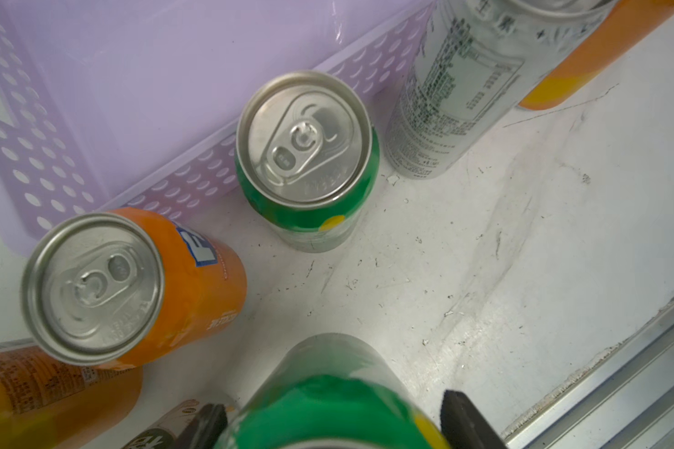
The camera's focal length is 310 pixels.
Find the depth of the lilac basket. Say it as you would aloud.
twenty-four centimetres
Tell me how wide the green can at (306, 140) is. Say it as you would aloud.
six centimetres
Need depth of the orange can at (133, 286) from the camera. Say it as you would aloud.
twelve centimetres
